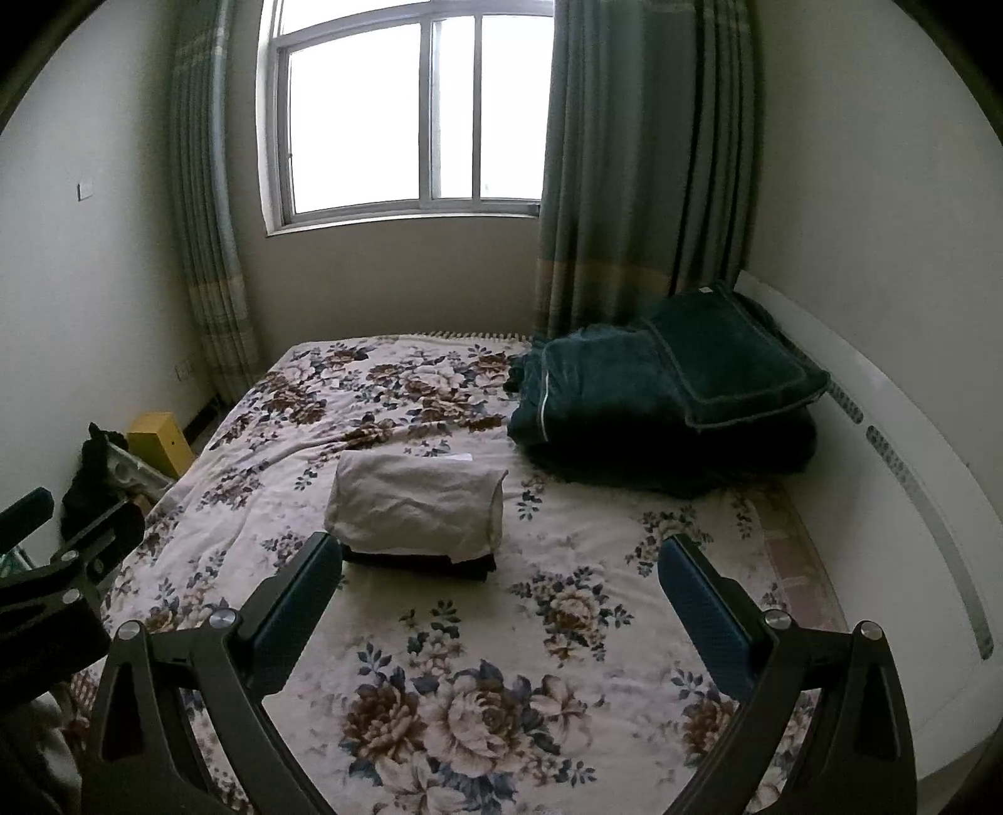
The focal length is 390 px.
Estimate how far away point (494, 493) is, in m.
0.727
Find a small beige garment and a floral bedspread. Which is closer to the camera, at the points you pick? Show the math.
Small beige garment: pixel (392, 504), depth ≈ 68.2 cm
Floral bedspread: pixel (555, 686), depth ≈ 55.9 cm
Comparison: 55.9 < 68.2
Closer to the camera: floral bedspread
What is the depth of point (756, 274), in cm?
117.6
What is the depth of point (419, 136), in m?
1.258
